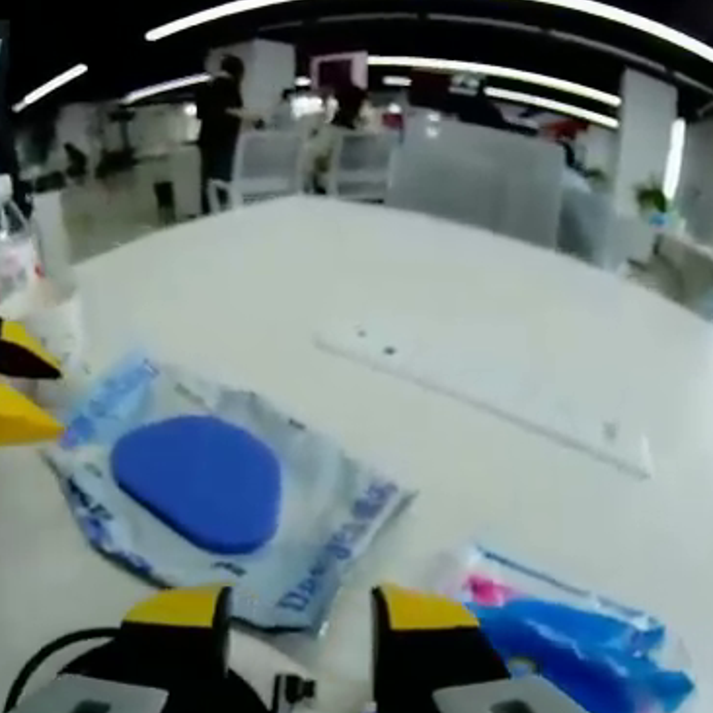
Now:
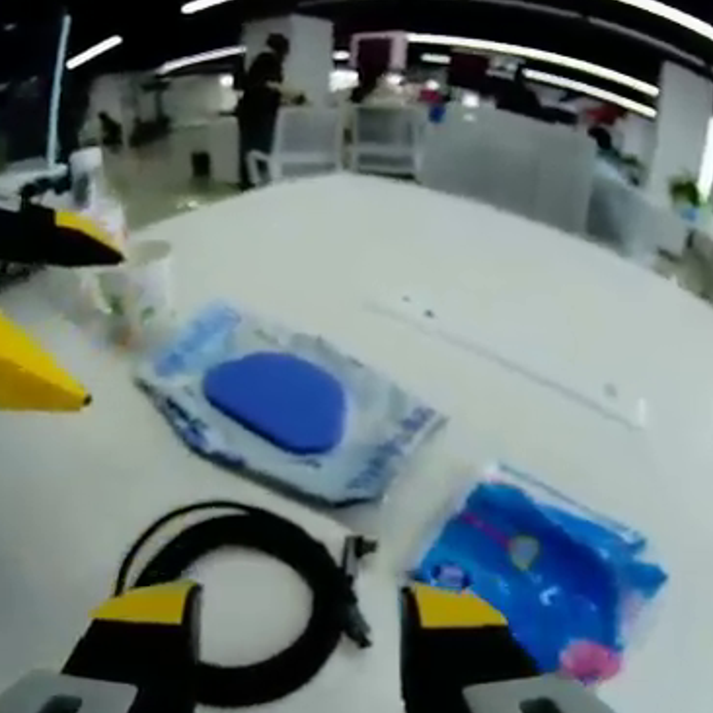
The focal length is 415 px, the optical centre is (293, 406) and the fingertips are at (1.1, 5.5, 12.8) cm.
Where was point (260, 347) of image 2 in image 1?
[180, 409]
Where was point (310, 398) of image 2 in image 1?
[236, 477]
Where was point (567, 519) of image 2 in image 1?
[570, 620]
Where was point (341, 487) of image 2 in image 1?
[271, 606]
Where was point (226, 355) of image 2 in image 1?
[141, 419]
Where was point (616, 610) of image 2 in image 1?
out of view
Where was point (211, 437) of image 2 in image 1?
[115, 531]
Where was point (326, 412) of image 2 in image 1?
[255, 496]
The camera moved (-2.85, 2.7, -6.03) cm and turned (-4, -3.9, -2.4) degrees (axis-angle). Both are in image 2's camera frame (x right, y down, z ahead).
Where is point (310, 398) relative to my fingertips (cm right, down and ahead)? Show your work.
Match in image 1: (236, 477)
Lens distortion: small
Corrected for the turn = (236, 477) rotated by (4, 3.9, 2.4) degrees = (263, 445)
Parallax in x = 263 − 310 = -47 px
Pixels from centre = 263 − 293 = -30 px
Depth = (focal length × move right − pixels from centre × move ahead) / parallax = (415 × (-2.85) − (-30) × (-6.03)) / (-47) = (-1182.75 − 180.9) / (-47) = -1363.65 / (-47) = 29.0 cm
Right of the camera = (x − centre x) × depth / focal length = (310 − 293) × 29.0 / 415 = 1.2 cm
Down from the camera = (y − centre y) × depth / focal length = (398 − 406) × 29.0 / 415 = -0.6 cm
Offset = (right, down, depth) − fingertips = (1.2, -0.6, 29.0) − (1.1, 5.5, 12.8) = (0.1, -6.1, 16.2) cm
Would closing now pinch that exact spot? no
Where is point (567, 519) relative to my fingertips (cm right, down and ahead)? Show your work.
Match in image 1: (570, 620)
Lens distortion: too large to triangulate
Depth by eye ≈ 19.0 cm
Right of the camera ≈ 15.5 cm
Down from the camera ≈ 6.4 cm
Offset = (right, down, depth) − fingertips = (15.5, 6.4, 19.0) − (1.1, 5.5, 12.8) = (14.4, 0.9, 6.2) cm
Would closing now pinch that exact spot? no
